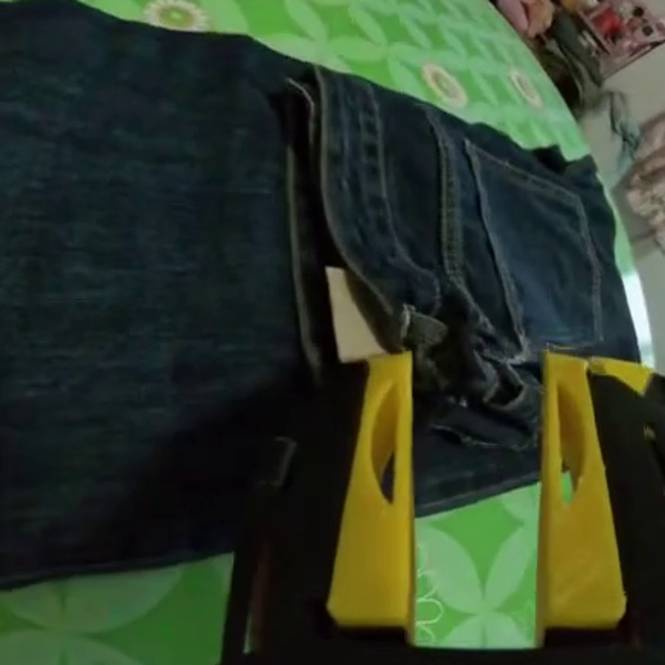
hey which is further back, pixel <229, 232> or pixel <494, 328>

pixel <494, 328>

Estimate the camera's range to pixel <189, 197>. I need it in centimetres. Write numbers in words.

twenty-one centimetres

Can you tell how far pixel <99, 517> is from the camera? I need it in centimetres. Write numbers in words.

fifteen centimetres

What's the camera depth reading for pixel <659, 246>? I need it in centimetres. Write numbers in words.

one hundred fifty centimetres

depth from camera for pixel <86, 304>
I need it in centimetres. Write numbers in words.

seventeen centimetres

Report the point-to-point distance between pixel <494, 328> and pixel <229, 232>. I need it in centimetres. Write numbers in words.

seventeen centimetres

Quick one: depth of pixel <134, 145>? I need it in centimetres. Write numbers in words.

twenty centimetres

